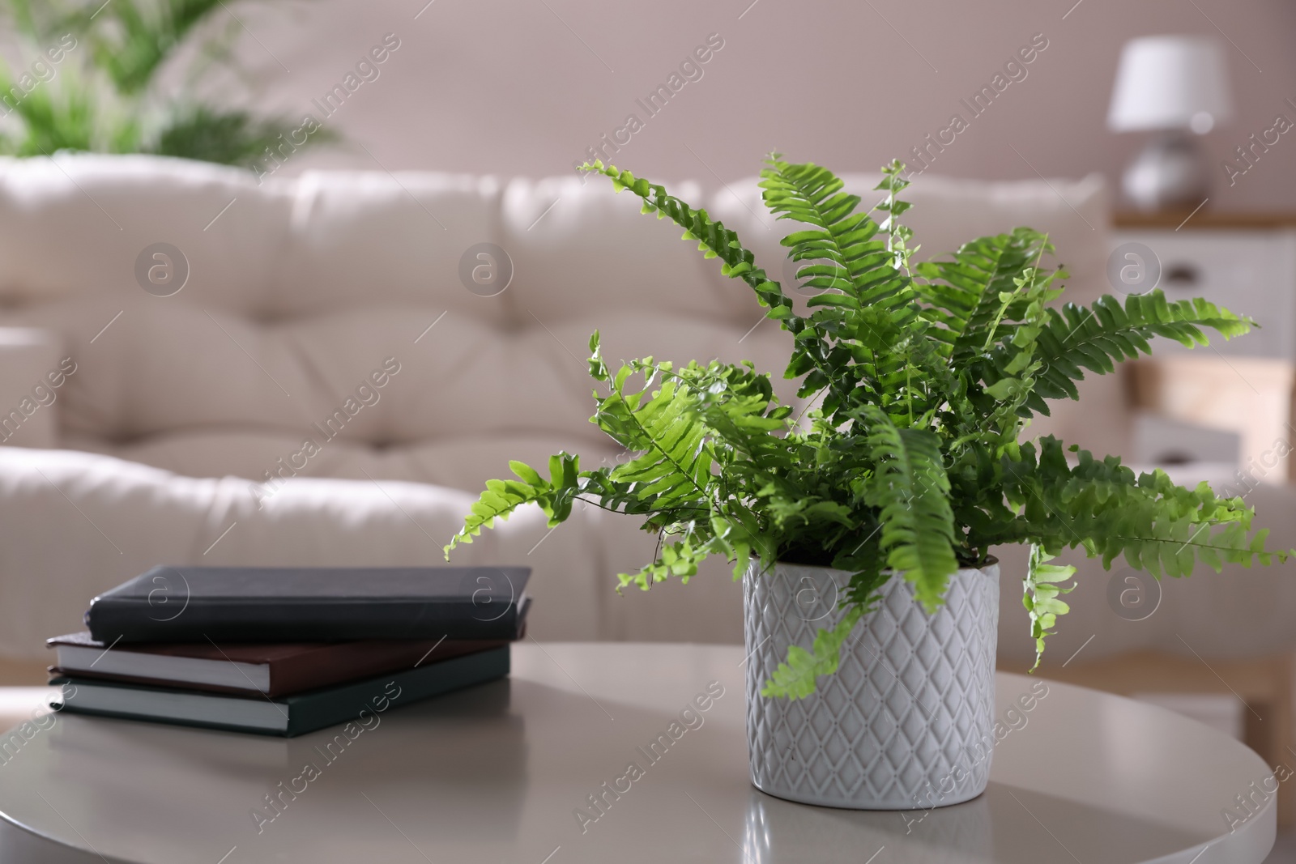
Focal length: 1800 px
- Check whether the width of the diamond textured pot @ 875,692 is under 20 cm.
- Yes.
